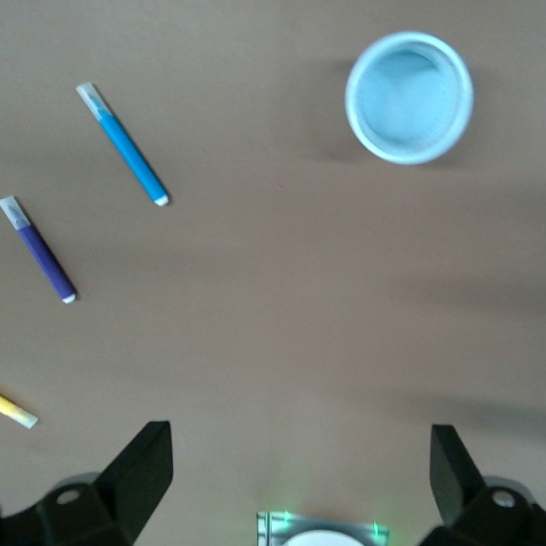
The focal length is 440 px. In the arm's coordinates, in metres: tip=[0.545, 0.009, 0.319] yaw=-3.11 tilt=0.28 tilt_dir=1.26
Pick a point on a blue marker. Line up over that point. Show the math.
Blue marker: at (131, 154)
Where the gripper would land: (350, 219)
Error right in the image ~ -0.225 m
Error up in the image ~ 0.069 m
Image right, in the arm's axes = (cos(yaw), sin(yaw)) = (cos(-3.11), sin(-3.11)) = (-1.000, -0.032)
Image up, in the arm's axes = (-sin(yaw), cos(yaw)) = (0.032, -1.000)
Move = error right * image right + error up * image up = -0.225 * (-1.000, -0.032) + 0.069 * (0.032, -1.000) = (0.227, -0.062) m
Target = tip + move = (0.545, 0.009) + (0.227, -0.062) = (0.772, -0.053) m
Length of the move = sqrt(0.227**2 + (-0.062)**2) = 0.235 m
Lined up before moving (within 0.02 m)? 0.235 >= 0.02, so no
